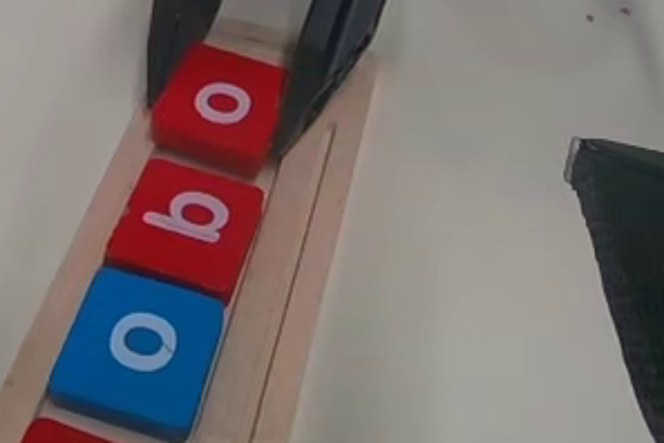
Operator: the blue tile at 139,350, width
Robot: 3.1 cm.
